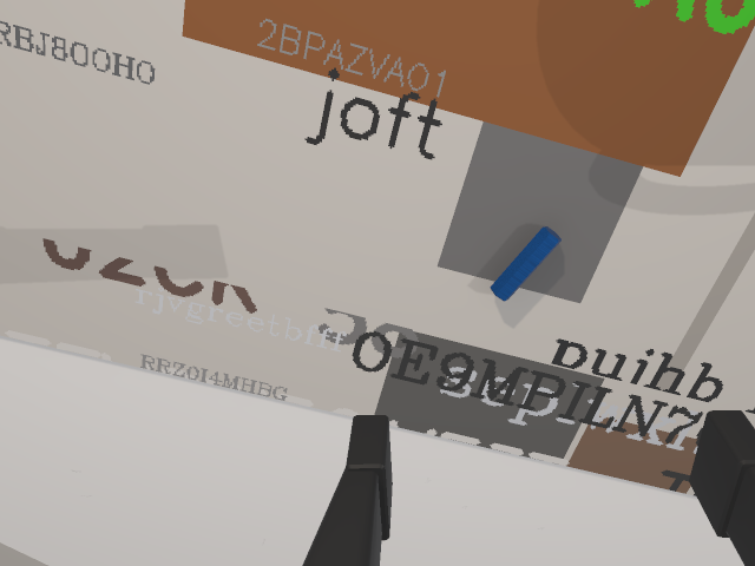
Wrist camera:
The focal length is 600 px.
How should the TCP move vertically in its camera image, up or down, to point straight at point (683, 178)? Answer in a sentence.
Nudge it up.
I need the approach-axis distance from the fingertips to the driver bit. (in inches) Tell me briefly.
4 inches more.
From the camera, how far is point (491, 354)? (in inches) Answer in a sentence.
Its depth is about 9 inches.
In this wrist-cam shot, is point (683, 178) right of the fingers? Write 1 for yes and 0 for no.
1
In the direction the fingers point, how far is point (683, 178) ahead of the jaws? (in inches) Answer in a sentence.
Point (683, 178) is 4 inches ahead.
